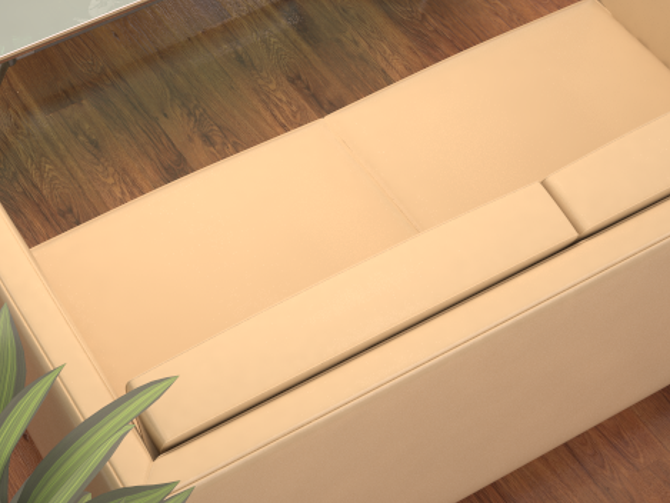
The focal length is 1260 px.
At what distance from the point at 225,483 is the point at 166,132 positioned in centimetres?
165

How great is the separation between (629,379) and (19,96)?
5.98 feet

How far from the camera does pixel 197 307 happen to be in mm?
2518

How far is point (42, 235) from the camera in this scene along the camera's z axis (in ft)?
10.3

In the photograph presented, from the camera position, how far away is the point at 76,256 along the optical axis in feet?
8.49

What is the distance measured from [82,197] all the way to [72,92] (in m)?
0.38

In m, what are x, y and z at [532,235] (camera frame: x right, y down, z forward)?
(0.32, -0.02, 2.15)

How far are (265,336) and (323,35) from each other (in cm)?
181

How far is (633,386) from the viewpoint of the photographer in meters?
2.62

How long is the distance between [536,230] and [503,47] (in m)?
0.95

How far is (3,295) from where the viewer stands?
2069 millimetres

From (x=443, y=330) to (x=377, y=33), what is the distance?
69.1 inches

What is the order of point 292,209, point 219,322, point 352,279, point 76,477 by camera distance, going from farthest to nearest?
point 292,209
point 219,322
point 352,279
point 76,477

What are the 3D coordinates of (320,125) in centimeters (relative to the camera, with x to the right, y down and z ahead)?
(-3, -28, 286)

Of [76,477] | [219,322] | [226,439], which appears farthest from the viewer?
[219,322]

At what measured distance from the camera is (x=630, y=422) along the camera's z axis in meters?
2.89

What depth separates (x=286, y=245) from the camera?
8.61 feet

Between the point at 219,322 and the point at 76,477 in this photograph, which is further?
the point at 219,322

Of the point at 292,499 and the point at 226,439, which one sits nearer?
the point at 226,439

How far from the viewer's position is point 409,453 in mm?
2218

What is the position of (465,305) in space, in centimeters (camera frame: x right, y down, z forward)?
(21, 9, 209)

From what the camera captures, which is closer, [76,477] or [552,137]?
[76,477]

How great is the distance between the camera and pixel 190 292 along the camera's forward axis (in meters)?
2.54
